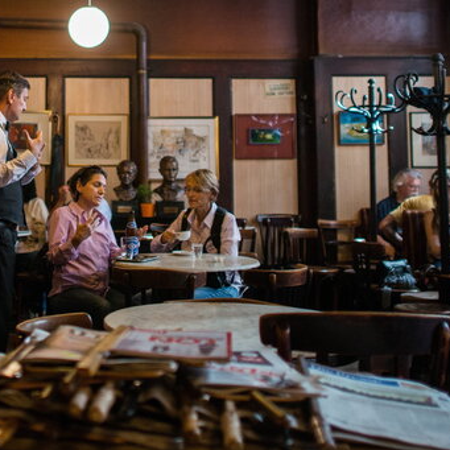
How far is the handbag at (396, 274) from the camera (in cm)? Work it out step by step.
Edges: (380, 280), (417, 280)
Physical size ≈ 29.0 cm
Size in pixels = 417 - 380 = 37 px
Focal length ≈ 620 px
Distance from the camera = focal length * physical size / size in pixels = 620 * 29.0 / 37 = 485.9 cm
